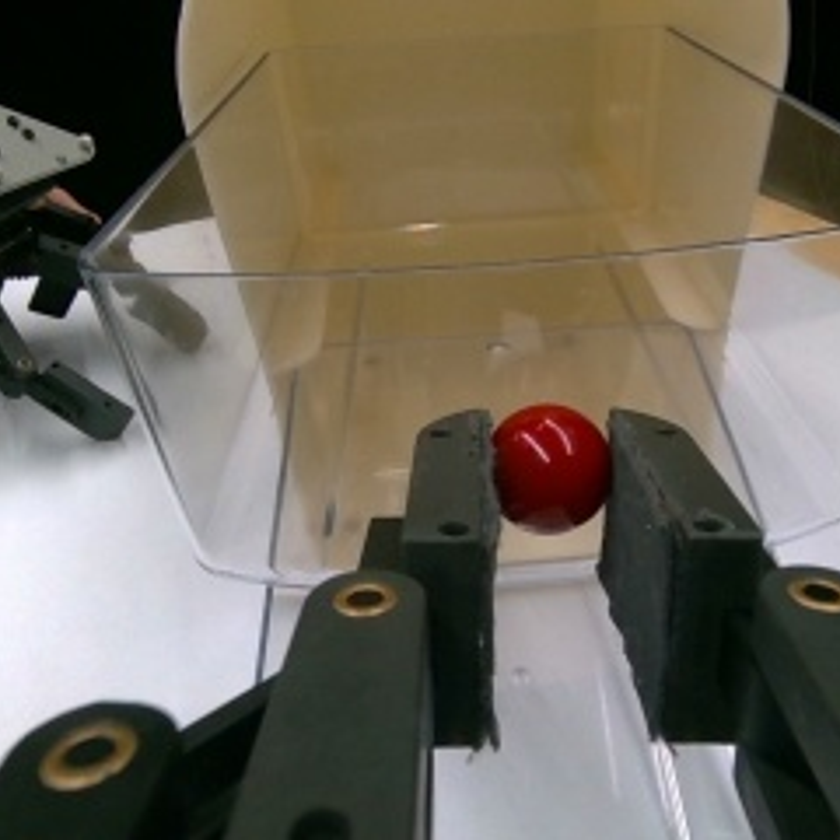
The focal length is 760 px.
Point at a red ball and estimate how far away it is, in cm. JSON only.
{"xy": [551, 460], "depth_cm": 10.0}
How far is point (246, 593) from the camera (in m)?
0.278
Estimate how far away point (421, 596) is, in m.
0.069
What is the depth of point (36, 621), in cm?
27.1
